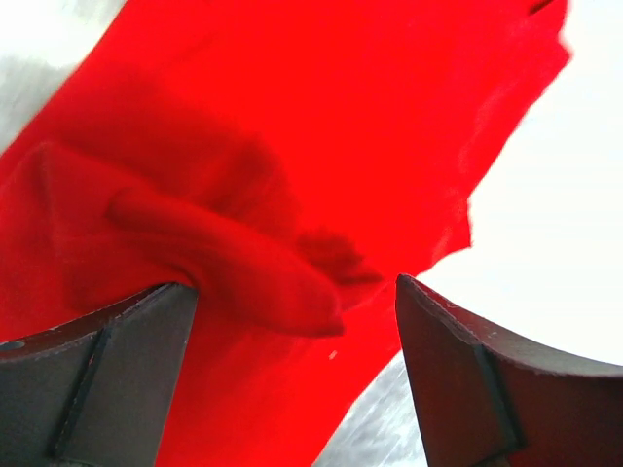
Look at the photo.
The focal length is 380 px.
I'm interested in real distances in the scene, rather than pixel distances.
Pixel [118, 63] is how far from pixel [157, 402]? About 110mm
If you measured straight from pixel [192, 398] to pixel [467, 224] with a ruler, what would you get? About 212mm
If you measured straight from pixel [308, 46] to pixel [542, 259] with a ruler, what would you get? About 362mm
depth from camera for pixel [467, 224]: About 274mm
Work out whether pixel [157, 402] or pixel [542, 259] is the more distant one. Pixel [542, 259]
